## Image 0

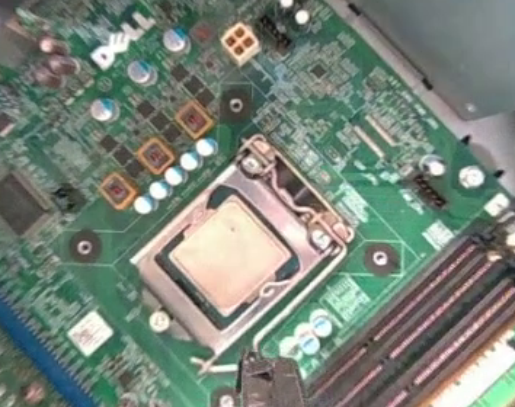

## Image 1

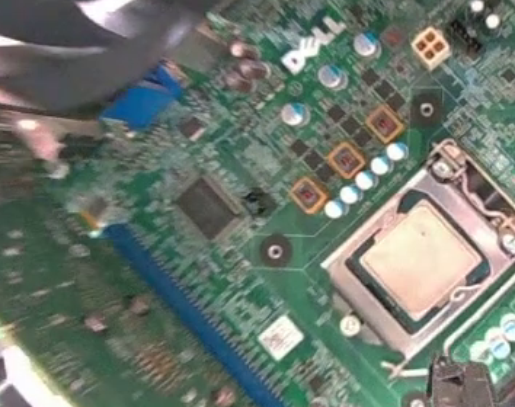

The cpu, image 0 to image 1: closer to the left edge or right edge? right edge
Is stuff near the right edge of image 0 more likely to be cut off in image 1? yes
